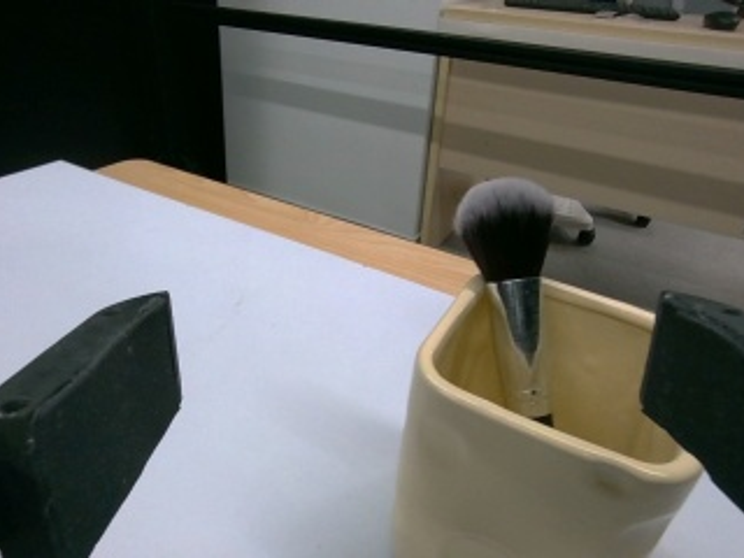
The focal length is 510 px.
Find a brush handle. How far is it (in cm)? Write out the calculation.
Location: (517, 296)
Edges: (496, 353), (538, 349)
Apparent span = sqrt((538 - 496)^2 + (353 - 349)^2) = 42 px
Physical span ≈ 1.5 cm
Distance = focal length * physical span / apparent span = 510 * 1.5 / 42 = 18.2 cm
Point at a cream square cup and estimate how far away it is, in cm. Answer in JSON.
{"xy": [517, 487], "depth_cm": 14.2}
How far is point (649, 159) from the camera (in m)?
1.206
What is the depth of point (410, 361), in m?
0.318
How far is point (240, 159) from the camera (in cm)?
186.8
